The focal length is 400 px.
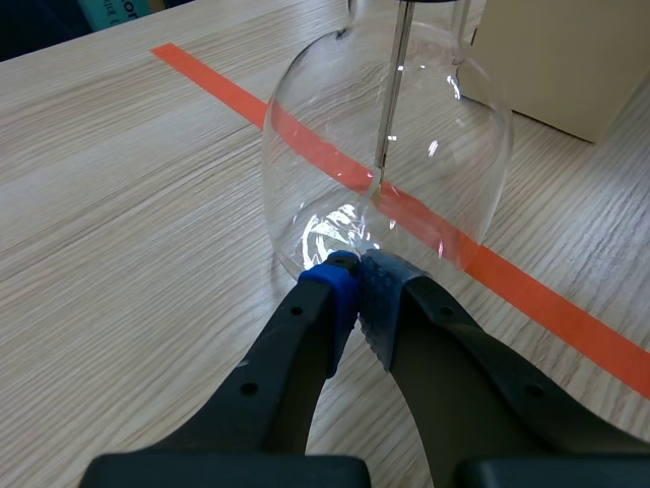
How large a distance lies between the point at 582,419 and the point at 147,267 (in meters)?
0.180

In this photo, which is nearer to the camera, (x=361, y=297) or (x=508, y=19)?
(x=361, y=297)

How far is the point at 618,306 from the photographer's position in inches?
6.88

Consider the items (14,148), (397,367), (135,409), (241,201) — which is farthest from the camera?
(14,148)

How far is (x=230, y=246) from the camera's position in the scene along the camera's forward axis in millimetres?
196

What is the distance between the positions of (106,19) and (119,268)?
347 mm

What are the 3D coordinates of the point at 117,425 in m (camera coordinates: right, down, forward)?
(-0.078, 0.064, 0.145)

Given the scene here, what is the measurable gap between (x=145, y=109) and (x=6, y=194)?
0.099 meters

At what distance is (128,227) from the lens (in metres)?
0.204

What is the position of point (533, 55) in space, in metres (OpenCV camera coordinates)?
(0.123, -0.118, 0.236)

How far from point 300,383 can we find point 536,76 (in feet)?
0.822

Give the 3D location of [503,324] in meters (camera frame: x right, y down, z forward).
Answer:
(0.075, 0.031, 0.170)

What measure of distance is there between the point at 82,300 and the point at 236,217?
0.263ft

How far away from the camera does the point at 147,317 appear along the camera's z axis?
0.565 feet

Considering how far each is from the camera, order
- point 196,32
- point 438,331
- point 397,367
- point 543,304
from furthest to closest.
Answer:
1. point 196,32
2. point 543,304
3. point 397,367
4. point 438,331

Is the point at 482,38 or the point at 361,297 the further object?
the point at 482,38

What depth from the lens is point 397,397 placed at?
151 mm

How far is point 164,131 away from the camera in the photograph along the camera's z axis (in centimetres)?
25.3

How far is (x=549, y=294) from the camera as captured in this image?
0.179m

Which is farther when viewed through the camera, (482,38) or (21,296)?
(482,38)

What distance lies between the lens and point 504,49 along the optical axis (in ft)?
0.805

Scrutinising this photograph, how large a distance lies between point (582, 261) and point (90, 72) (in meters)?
0.350

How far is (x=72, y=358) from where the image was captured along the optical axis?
0.161 m
